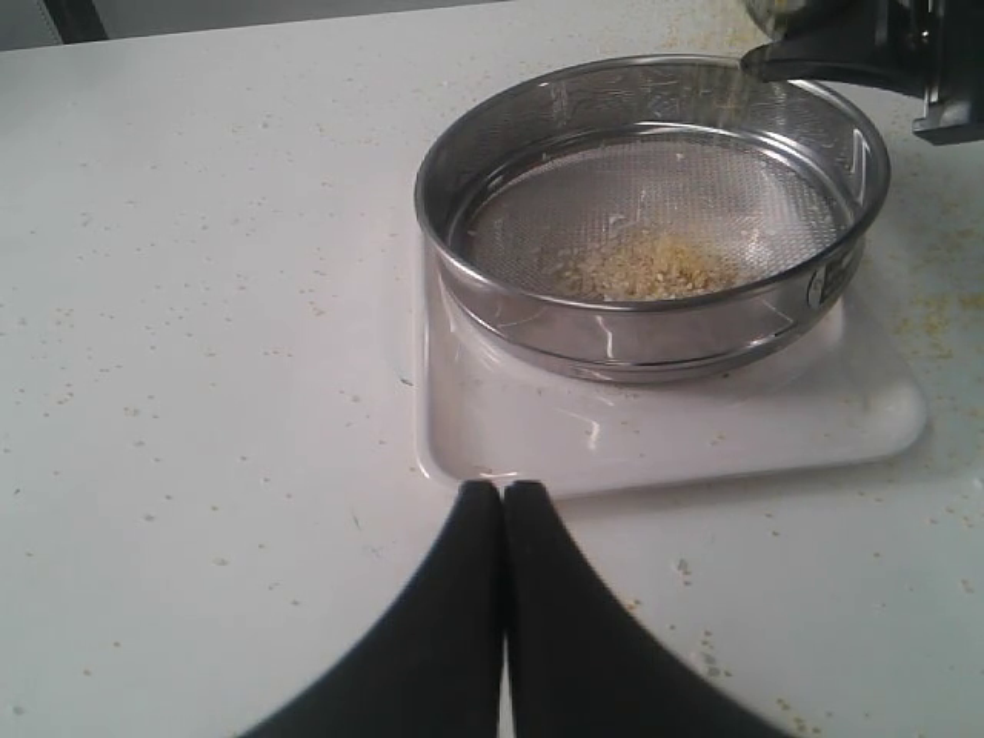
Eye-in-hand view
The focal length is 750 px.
<question>Quick one: fingertip distance to the sieve near (644, 329)?</question>
<answer>17.3 centimetres</answer>
<question>Is the white tray near (644, 440) to the gripper's left or to its right?</question>
<answer>Right</answer>
<question>Question for the scene: gripper goes 30 centimetres ahead in its facing direction — is the white tray near (644, 440) still beyond it? Return a boolean.</question>
<answer>False</answer>
